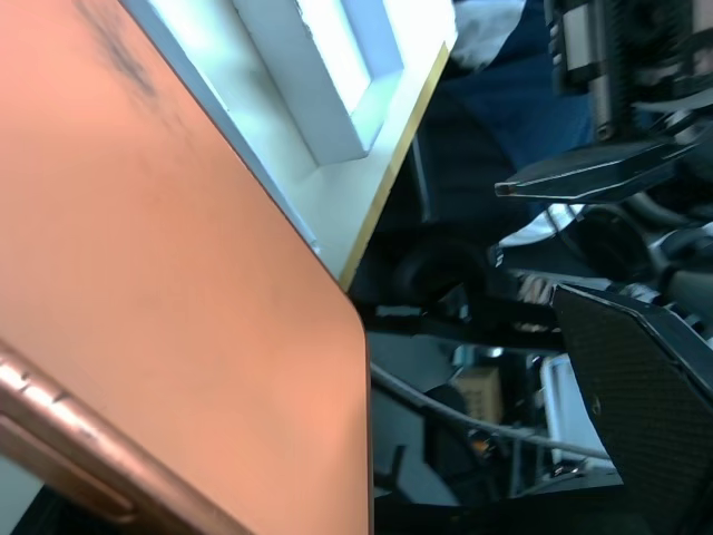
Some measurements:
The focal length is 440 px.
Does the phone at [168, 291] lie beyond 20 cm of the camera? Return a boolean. False
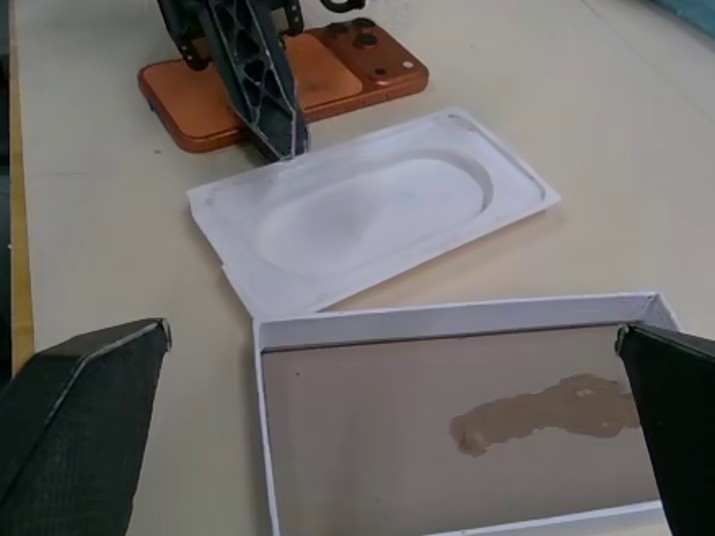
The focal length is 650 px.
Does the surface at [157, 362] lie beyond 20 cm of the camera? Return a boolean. False
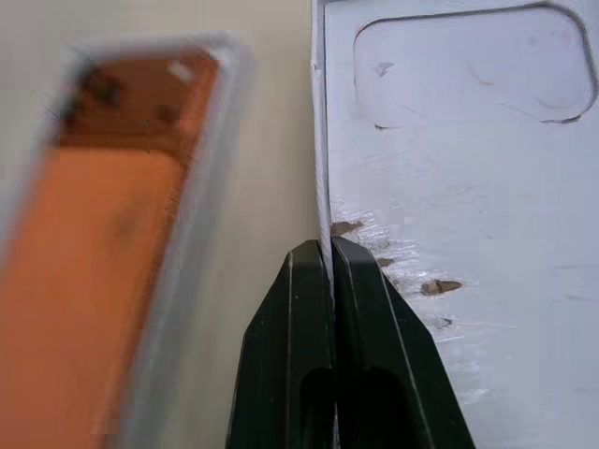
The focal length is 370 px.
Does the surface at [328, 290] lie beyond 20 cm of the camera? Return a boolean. False
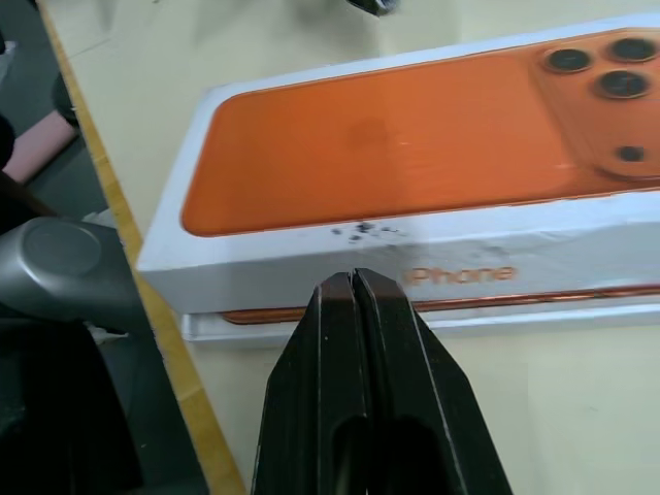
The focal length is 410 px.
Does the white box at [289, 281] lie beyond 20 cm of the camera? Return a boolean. False
